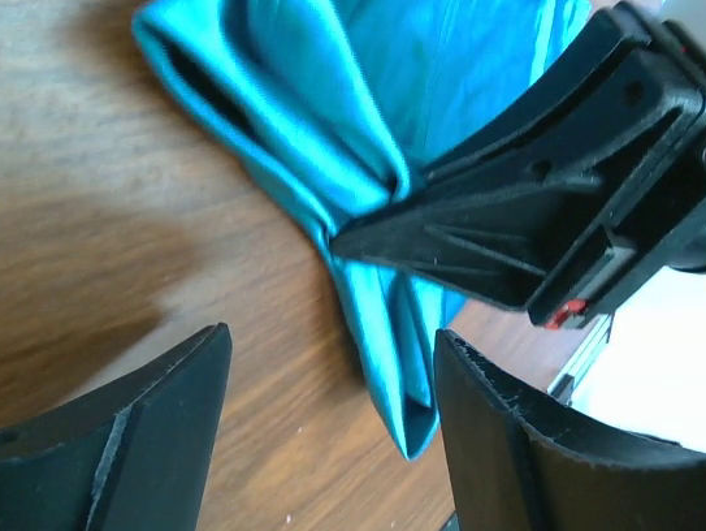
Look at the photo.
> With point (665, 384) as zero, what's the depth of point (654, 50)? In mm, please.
-596 mm
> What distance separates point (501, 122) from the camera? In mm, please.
177 mm
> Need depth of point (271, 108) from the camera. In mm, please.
141 mm
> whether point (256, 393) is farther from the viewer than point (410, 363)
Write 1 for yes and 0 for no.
0
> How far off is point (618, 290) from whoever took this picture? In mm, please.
176 mm
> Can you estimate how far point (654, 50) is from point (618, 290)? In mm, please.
78 mm
